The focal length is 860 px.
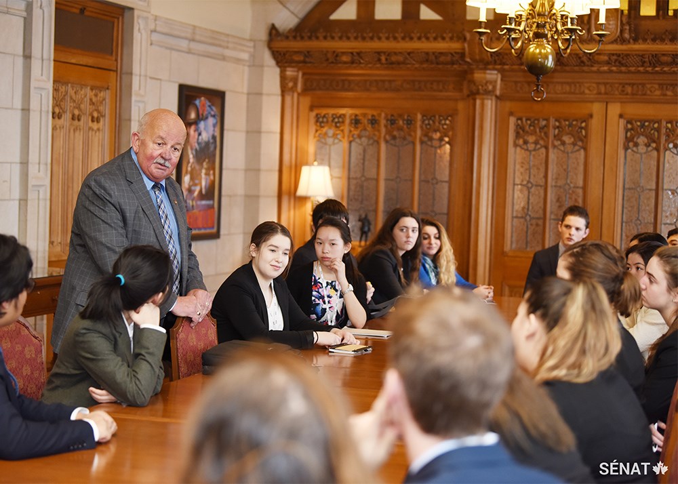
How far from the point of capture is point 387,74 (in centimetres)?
748

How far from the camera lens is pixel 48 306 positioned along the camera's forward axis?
15.8 ft

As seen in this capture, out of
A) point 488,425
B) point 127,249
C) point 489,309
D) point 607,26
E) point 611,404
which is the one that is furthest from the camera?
point 607,26

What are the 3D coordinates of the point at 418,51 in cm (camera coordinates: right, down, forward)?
(68, -163, 730)

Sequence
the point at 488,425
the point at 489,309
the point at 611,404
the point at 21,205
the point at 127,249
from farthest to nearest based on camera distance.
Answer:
1. the point at 21,205
2. the point at 127,249
3. the point at 611,404
4. the point at 488,425
5. the point at 489,309

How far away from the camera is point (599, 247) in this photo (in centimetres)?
268

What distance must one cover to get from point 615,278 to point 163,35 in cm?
481

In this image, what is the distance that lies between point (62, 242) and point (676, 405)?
14.3ft

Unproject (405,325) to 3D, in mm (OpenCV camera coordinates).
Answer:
(98, 122, 1253)

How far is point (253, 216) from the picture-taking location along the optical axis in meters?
7.58

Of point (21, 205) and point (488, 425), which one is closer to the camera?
point (488, 425)

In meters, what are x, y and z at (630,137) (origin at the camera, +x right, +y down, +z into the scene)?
(2.46, -0.88, 7.20)

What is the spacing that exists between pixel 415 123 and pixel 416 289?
5.93 meters

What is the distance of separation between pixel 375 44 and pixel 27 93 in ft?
10.3

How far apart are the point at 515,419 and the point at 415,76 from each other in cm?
613

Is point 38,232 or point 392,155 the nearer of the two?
point 38,232

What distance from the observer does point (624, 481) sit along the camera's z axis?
7.05ft

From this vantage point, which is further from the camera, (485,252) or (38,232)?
(485,252)

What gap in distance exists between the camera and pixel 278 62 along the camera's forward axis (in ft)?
24.6

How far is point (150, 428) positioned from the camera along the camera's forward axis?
2369mm

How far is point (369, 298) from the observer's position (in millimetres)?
4852

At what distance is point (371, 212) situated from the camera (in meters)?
7.65

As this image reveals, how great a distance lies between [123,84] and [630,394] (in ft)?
16.1
